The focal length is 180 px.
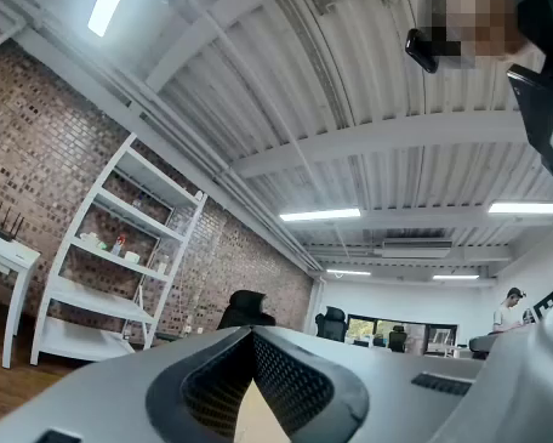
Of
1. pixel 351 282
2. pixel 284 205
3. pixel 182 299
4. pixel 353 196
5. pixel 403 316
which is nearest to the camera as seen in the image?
pixel 182 299

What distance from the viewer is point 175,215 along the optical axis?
7.163 feet

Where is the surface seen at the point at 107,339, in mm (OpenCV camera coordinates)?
(-1616, 1150, 1142)

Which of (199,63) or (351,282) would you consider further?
(351,282)

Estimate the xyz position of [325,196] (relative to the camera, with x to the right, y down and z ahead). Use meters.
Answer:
(0.837, -0.434, 3.104)

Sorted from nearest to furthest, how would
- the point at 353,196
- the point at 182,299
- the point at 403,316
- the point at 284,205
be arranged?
the point at 182,299, the point at 353,196, the point at 284,205, the point at 403,316

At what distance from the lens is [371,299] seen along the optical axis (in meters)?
5.091

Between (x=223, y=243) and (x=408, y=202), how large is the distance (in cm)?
309.1

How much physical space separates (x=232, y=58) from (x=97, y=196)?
5.922 ft

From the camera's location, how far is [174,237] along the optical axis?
5.114 ft

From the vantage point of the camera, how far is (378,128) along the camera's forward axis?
1697mm

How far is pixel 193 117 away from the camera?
2.137m

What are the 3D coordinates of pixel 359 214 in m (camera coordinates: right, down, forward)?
(1.045, -0.096, 2.246)

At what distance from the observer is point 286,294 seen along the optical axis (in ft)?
15.579

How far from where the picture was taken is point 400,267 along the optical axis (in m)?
4.761

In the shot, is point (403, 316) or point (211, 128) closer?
point (211, 128)

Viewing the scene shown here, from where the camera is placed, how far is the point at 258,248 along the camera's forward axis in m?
3.767

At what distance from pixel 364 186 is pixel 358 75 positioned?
1.590m

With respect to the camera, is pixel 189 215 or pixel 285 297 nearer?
pixel 189 215

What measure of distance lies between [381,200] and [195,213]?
109.36 inches

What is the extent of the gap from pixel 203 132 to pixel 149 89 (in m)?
1.019

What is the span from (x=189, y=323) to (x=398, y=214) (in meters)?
3.682

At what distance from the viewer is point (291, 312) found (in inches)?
196.88
